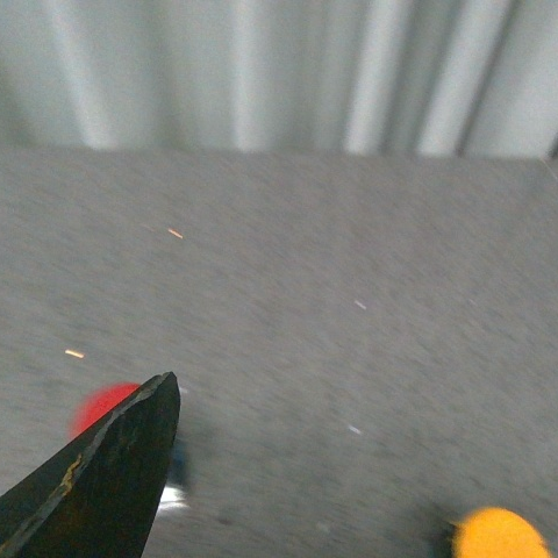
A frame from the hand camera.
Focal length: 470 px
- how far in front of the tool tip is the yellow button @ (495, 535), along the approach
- 1.4 inches
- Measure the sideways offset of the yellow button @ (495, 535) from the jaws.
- right by 2.5 inches
